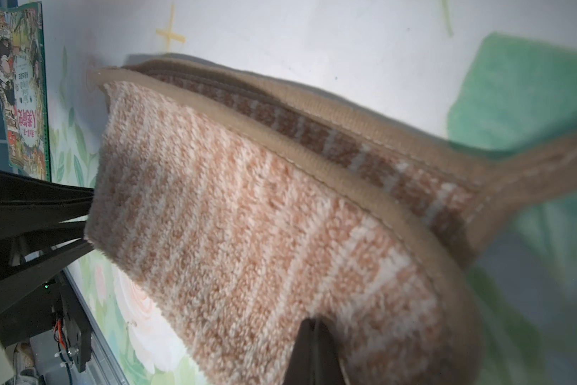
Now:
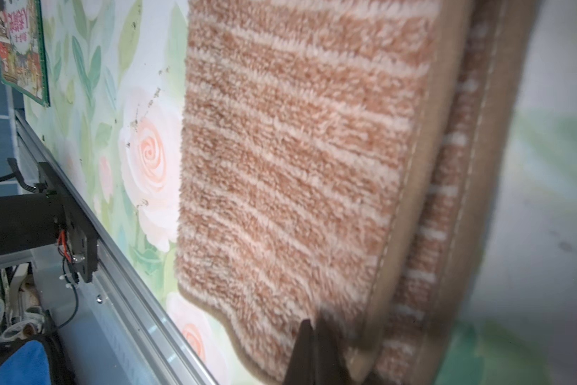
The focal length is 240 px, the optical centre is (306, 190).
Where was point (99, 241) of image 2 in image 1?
[93, 334]
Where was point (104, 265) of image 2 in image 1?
[96, 357]
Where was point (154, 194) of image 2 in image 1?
[142, 320]
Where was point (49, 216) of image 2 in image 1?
[46, 306]
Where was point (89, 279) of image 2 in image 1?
[82, 369]
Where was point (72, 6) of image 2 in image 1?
[75, 132]
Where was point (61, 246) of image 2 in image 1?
[57, 332]
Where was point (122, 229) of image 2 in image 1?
[114, 335]
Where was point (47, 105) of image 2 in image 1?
hidden
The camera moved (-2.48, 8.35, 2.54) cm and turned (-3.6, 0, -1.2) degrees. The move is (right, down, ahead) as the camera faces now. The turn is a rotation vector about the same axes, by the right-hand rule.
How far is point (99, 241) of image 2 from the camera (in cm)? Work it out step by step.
Same point in image 1: (93, 334)
Lens distortion: small, but non-square pixels can throw off triangulation
Depth by eye ≈ 26.9 cm
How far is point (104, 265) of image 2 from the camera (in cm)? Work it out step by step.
Same point in image 1: (96, 357)
Lens distortion: small, but non-square pixels can throw off triangulation
Depth by eye ≈ 26.8 cm
